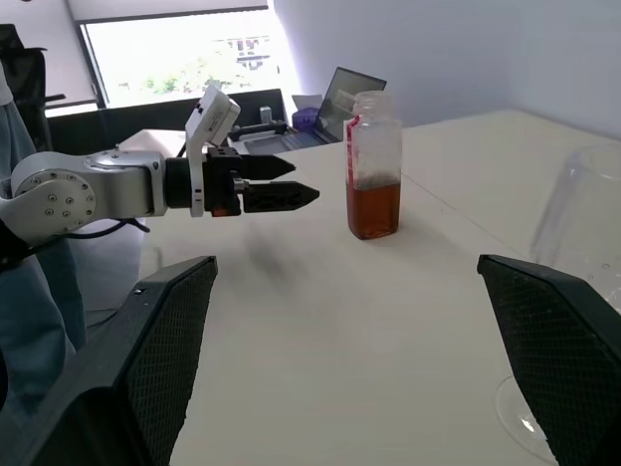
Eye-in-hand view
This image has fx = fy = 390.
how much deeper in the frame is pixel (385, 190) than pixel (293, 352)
The depth of pixel (385, 190) exceeds that of pixel (293, 352) by 4.1 in.
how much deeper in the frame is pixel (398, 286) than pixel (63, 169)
The depth of pixel (398, 286) exceeds that of pixel (63, 169) by 2.5 in.
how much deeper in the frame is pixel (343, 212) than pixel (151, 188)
The depth of pixel (343, 212) exceeds that of pixel (151, 188) by 5.8 in.
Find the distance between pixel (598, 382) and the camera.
The estimated depth of pixel (598, 382) from the camera is 2.4 in.
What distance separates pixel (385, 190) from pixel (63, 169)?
The actual distance between pixel (385, 190) and pixel (63, 169) is close to 11.8 in.
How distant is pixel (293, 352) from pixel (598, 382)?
Pixel (598, 382) and pixel (293, 352) sit about 10.6 in from each other.
